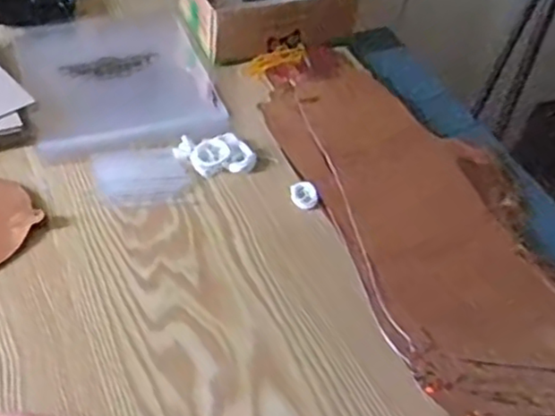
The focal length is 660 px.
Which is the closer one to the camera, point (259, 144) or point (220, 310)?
point (220, 310)

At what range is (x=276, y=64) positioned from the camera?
773 mm

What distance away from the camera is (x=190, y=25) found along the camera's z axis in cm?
78.7

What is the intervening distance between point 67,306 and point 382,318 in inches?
10.30

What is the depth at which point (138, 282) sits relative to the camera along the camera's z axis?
1.834 ft

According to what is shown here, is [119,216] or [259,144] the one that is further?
[259,144]

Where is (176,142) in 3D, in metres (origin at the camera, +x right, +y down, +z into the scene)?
(-0.101, -0.065, 0.656)

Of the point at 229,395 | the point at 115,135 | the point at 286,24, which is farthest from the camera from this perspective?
the point at 286,24

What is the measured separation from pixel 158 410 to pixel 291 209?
9.22 inches

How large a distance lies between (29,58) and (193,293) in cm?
36.2

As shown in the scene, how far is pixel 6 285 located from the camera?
0.534 m

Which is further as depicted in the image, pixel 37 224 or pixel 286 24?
pixel 286 24

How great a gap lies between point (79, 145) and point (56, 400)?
0.274m

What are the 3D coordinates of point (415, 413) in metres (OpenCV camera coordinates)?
(0.103, 0.156, 0.517)

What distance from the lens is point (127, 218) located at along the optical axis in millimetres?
601

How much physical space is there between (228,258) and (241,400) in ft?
0.441

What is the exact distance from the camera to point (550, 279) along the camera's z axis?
64.9 cm

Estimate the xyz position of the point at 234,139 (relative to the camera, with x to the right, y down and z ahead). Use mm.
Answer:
(-44, -69, 666)

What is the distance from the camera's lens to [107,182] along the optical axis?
2.049 feet

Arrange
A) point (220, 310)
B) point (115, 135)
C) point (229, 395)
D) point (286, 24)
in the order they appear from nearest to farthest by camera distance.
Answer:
1. point (229, 395)
2. point (220, 310)
3. point (115, 135)
4. point (286, 24)

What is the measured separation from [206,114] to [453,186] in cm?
26.6

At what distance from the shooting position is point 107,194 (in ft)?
2.019

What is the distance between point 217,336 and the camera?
0.533 metres
